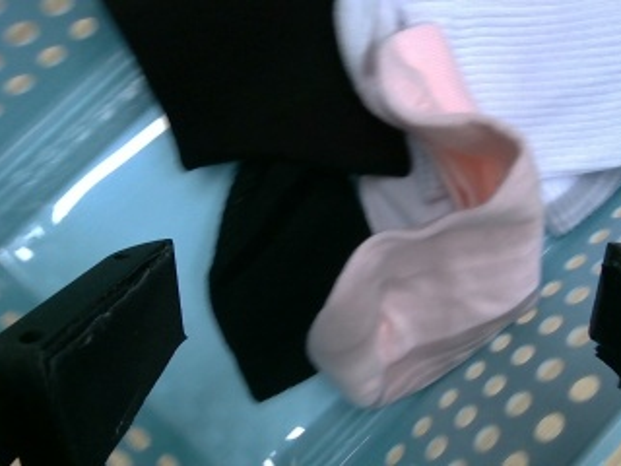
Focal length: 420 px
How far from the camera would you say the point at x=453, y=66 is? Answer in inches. about 5.8 in
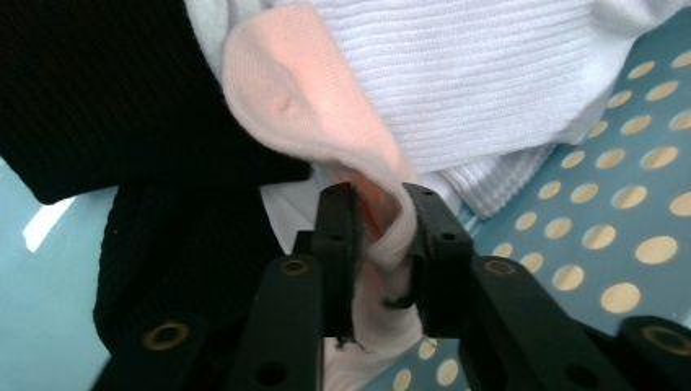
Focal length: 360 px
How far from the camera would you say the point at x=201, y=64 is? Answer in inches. about 4.2 in
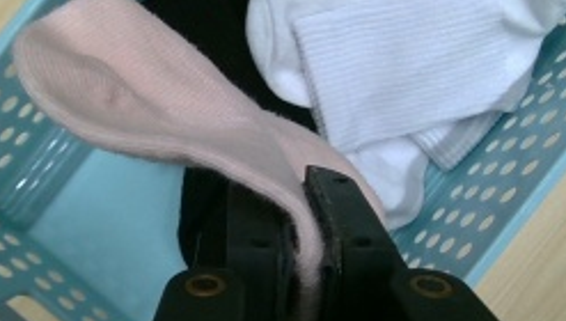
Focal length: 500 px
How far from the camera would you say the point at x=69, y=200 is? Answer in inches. about 10.7 in
